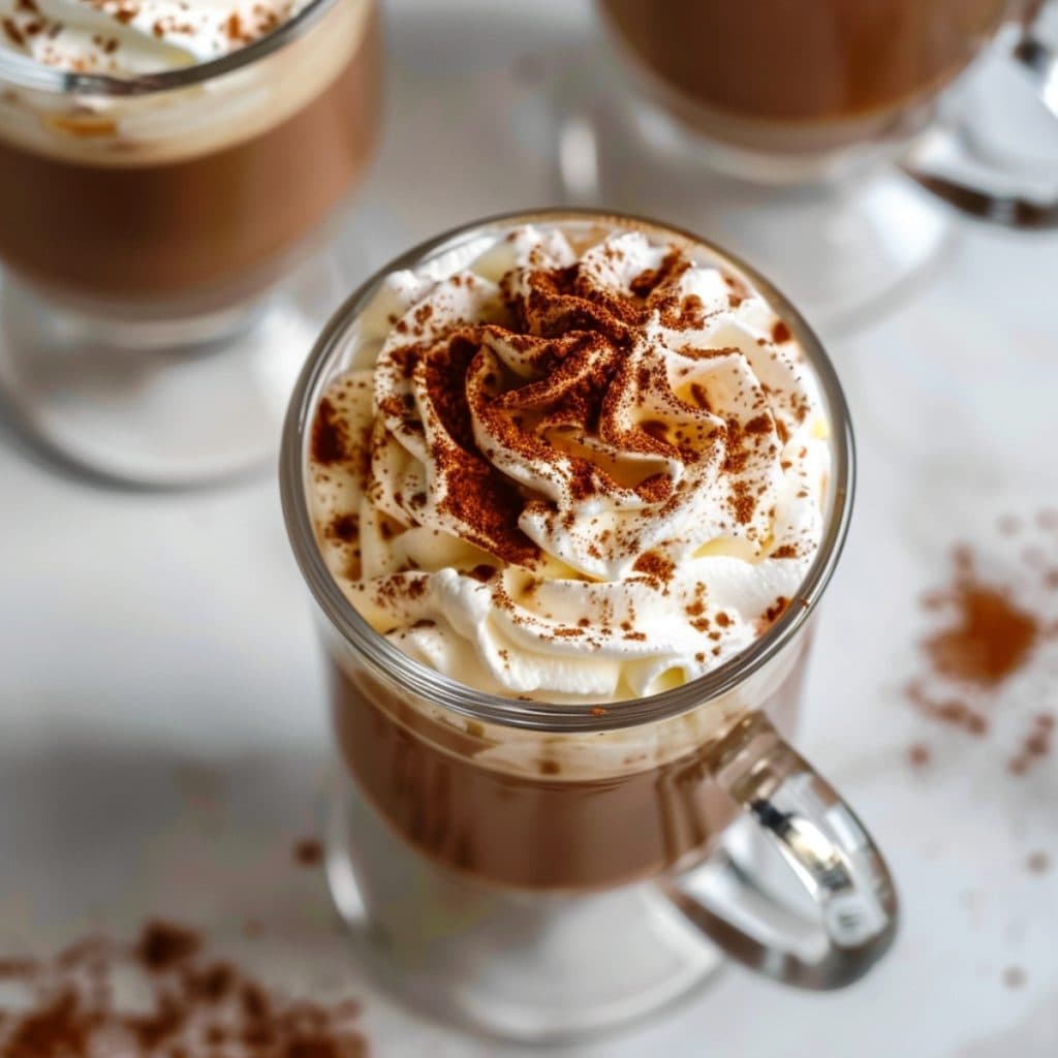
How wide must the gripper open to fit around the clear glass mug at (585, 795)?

About 7.8 centimetres.

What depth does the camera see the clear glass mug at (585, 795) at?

That's 36.2 centimetres.

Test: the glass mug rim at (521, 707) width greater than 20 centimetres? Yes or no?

no

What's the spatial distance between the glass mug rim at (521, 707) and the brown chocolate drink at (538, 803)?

Around 3.3 centimetres.

